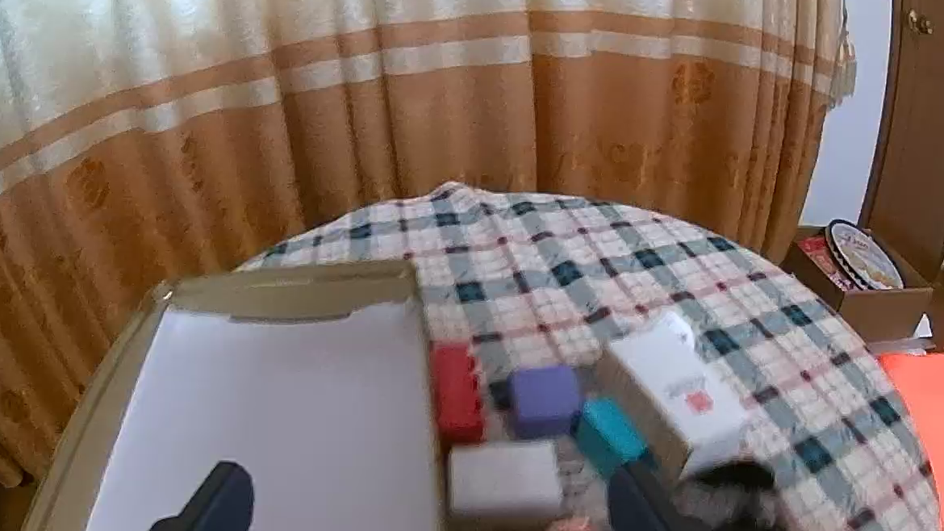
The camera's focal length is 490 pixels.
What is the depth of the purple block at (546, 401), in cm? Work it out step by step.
Real span ≈ 4.0 cm
Opposite edges: (510, 405), (581, 399)
Apparent span = √((581 - 510)² + (405 - 399)²) = 71 px
Depth = focal length · real span / apparent span = 490 · 4.0 / 71 = 27.6 cm
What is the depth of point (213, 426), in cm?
27.2
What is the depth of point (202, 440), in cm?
26.4
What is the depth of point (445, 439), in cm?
24.2
